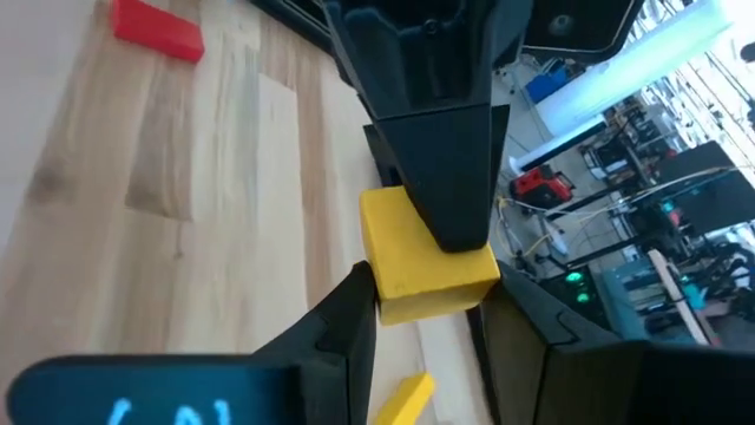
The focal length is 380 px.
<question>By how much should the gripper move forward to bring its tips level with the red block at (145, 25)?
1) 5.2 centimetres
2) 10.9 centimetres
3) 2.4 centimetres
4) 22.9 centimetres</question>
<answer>4</answer>
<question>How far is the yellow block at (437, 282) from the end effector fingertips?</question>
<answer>1.8 centimetres</answer>
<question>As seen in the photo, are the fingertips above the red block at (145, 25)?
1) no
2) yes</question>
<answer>1</answer>
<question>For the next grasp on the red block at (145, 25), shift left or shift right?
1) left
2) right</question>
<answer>1</answer>
